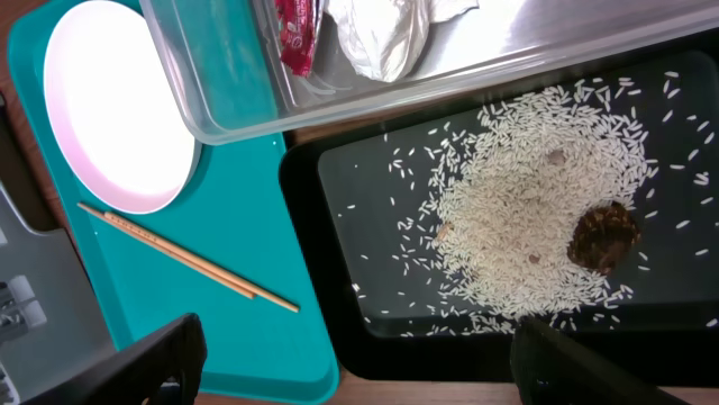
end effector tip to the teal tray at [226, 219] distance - 27.4 cm
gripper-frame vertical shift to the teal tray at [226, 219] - Down: 8.6 cm
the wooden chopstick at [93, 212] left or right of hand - Left
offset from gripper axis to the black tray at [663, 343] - Right: 19.4 cm, down: 10.6 cm
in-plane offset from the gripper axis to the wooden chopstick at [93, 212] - Left: 29.2 cm, down: 10.6 cm
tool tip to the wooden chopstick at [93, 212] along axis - 28.4 cm
